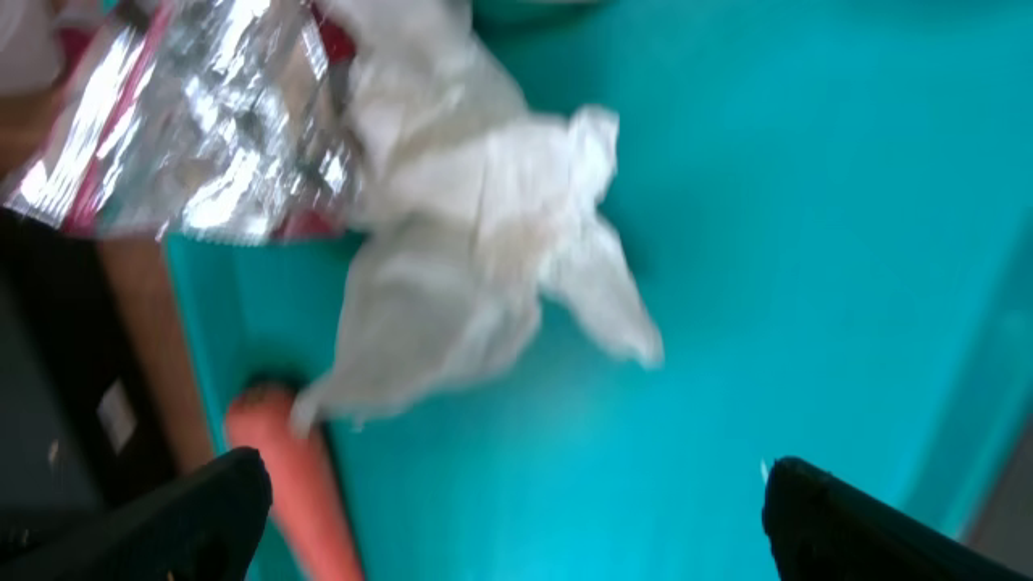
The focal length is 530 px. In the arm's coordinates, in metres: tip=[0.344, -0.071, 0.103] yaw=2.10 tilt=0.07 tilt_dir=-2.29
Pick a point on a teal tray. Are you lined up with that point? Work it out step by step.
Teal tray: at (815, 208)
Spot straight below the gripper: (520, 325)
Error right in the picture ~ 0.099 m
Error up in the picture ~ 0.028 m
Picture right, in the arm's axes = (cos(yaw), sin(yaw)) = (cos(2.10), sin(2.10)) = (-0.505, 0.863)
Picture up, in the arm's axes = (-sin(yaw), cos(yaw)) = (-0.863, -0.505)
Move = error right * picture right + error up * picture up = 0.099 * (-0.505, 0.863) + 0.028 * (-0.863, -0.505) = (-0.074, 0.071) m
Target = tip + move = (0.344, -0.071) + (-0.074, 0.071) = (0.270, 0.000) m
Distance to move = sqrt((-0.074)**2 + 0.071**2) = 0.103 m
Lined up (within 0.02 m)? 0.103 >= 0.02, so no
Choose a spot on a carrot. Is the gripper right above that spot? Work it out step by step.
Carrot: at (307, 501)
Spot straight below the gripper: (520, 325)
Error right in the picture ~ -0.084 m
Error up in the picture ~ -0.091 m
Picture right, in the arm's axes = (cos(yaw), sin(yaw)) = (cos(2.10), sin(2.10)) = (-0.505, 0.863)
Picture up, in the arm's axes = (-sin(yaw), cos(yaw)) = (-0.863, -0.505)
Move = error right * picture right + error up * picture up = -0.084 * (-0.505, 0.863) + (-0.091) * (-0.863, -0.505) = (0.121, -0.027) m
Target = tip + move = (0.344, -0.071) + (0.121, -0.027) = (0.465, -0.098) m
Distance to move = sqrt(0.121**2 + (-0.027)**2) = 0.124 m
Lined up (within 0.02 m)? 0.124 >= 0.02, so no
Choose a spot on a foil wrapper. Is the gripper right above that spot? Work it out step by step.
Foil wrapper: at (202, 147)
Spot straight below the gripper: (520, 325)
Error right in the picture ~ -0.089 m
Error up in the picture ~ 0.048 m
Picture right, in the arm's axes = (cos(yaw), sin(yaw)) = (cos(2.10), sin(2.10)) = (-0.505, 0.863)
Picture up, in the arm's axes = (-sin(yaw), cos(yaw)) = (-0.863, -0.505)
Move = error right * picture right + error up * picture up = -0.089 * (-0.505, 0.863) + 0.048 * (-0.863, -0.505) = (0.004, -0.101) m
Target = tip + move = (0.344, -0.071) + (0.004, -0.101) = (0.348, -0.172) m
Distance to move = sqrt(0.004**2 + (-0.101)**2) = 0.101 m
Lined up (within 0.02 m)? 0.101 >= 0.02, so no
